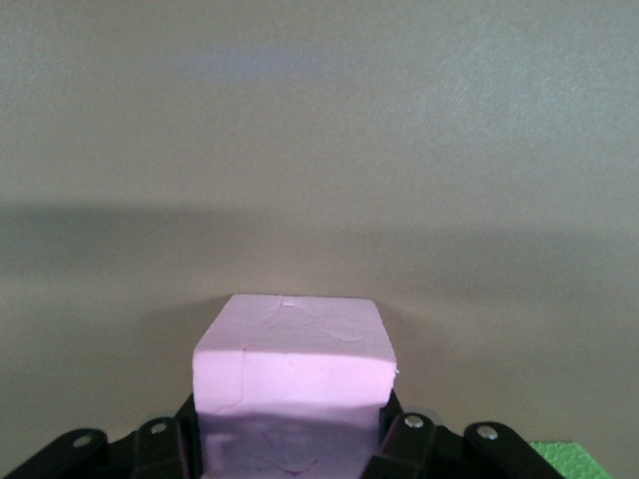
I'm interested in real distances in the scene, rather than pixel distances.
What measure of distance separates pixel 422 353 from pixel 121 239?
14.9 centimetres

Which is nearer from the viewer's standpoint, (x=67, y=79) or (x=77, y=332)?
(x=67, y=79)

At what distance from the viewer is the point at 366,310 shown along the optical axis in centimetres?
15.9

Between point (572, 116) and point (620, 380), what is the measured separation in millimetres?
132

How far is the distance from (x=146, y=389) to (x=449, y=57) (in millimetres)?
205

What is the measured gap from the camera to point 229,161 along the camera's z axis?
16.6 centimetres

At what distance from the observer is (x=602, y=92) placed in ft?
0.535

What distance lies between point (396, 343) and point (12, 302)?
17.9 centimetres

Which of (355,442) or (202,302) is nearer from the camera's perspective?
(355,442)

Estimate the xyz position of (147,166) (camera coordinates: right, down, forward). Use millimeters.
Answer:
(-75, -32, 165)

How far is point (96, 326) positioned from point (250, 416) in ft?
0.343

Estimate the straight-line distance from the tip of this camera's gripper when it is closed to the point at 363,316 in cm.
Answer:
4.2

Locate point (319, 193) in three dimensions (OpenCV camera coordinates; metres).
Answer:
(-0.001, -0.021, 0.169)

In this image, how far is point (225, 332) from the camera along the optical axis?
127 millimetres

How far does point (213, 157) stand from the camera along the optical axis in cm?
16.5

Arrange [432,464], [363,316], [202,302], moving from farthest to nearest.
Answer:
[202,302] > [363,316] > [432,464]

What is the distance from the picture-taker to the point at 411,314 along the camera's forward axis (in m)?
0.181

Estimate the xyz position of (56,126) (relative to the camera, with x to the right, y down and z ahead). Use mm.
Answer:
(-112, -49, 162)

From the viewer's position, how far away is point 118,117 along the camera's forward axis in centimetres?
16.2

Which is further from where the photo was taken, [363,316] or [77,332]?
[77,332]

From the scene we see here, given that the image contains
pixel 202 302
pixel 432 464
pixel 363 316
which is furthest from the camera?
pixel 202 302

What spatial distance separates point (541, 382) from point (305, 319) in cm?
13.0

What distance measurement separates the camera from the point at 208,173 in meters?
0.167

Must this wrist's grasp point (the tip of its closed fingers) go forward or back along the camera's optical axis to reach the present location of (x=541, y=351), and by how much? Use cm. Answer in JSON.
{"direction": "forward", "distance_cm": 2.2}

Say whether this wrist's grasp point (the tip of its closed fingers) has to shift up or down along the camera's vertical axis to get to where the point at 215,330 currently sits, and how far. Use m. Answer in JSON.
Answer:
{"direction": "up", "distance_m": 0.030}

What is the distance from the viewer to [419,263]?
17.6 cm

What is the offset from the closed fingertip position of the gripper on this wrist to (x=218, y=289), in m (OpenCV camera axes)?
(-0.036, -0.037, 0.012)
